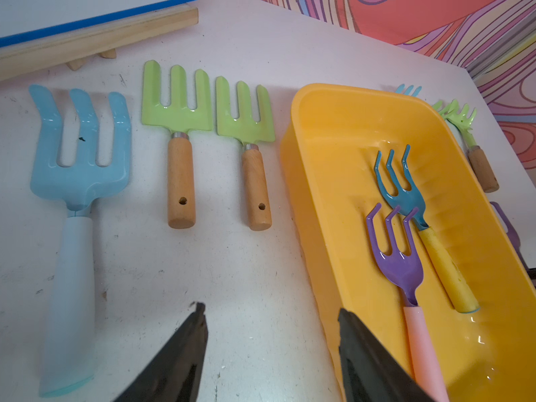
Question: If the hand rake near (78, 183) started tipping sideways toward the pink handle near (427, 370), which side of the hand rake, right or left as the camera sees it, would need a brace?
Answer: Right.

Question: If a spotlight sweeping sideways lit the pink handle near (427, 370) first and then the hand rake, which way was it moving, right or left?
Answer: Left.

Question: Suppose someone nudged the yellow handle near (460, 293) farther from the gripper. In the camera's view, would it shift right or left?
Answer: Right.

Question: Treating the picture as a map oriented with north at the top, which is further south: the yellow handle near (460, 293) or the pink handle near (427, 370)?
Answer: The pink handle.

